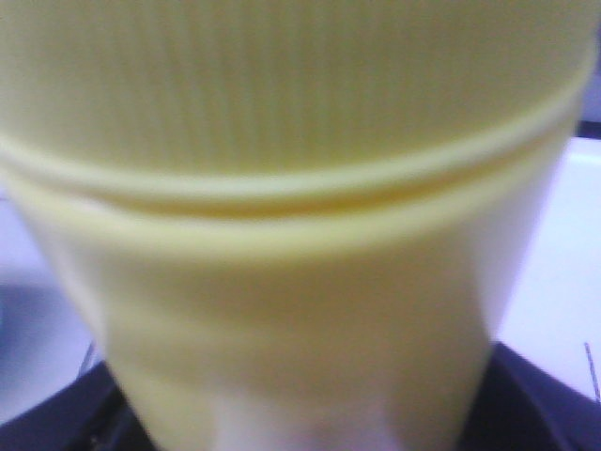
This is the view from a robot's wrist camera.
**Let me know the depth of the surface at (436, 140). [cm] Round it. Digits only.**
5

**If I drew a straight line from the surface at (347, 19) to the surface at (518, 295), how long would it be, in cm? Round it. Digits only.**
25

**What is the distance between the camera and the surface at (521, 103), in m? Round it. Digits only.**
0.08

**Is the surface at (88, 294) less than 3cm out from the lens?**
No.

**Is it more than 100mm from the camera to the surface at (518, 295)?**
Yes.

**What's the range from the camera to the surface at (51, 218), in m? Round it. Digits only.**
0.06

